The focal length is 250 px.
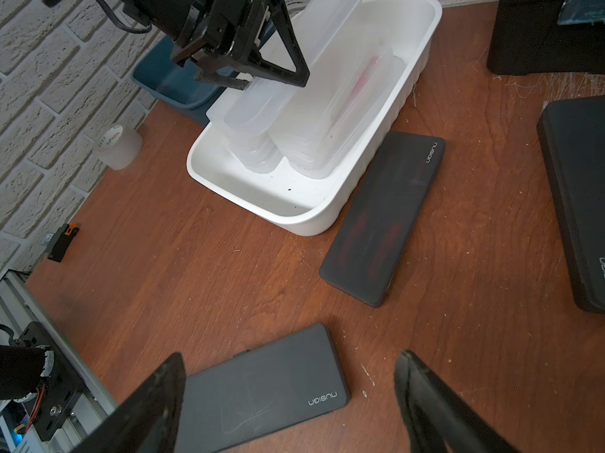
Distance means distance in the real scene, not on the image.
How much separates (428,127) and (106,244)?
1.838 feet

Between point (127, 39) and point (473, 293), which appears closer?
point (473, 293)

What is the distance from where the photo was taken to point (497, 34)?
29.2 centimetres

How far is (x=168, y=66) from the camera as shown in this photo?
63.6cm

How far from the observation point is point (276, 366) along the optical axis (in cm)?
24.7

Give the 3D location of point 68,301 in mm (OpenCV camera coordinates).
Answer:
(-406, 120, 424)

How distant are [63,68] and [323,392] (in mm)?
775

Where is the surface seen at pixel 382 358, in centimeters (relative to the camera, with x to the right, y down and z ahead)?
(7.4, 11.6, 24.5)

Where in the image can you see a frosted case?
(255, 105)

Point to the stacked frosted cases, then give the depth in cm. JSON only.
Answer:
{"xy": [311, 129], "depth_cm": 29.8}

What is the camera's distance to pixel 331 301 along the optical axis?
0.924 ft

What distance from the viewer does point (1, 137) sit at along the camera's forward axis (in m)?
0.47

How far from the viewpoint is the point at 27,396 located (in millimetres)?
341

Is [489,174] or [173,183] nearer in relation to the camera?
[489,174]

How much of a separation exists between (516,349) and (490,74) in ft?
1.00

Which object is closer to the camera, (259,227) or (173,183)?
(259,227)

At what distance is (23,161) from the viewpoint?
0.51m

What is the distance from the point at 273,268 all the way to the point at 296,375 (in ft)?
0.39

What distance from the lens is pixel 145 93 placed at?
675 millimetres
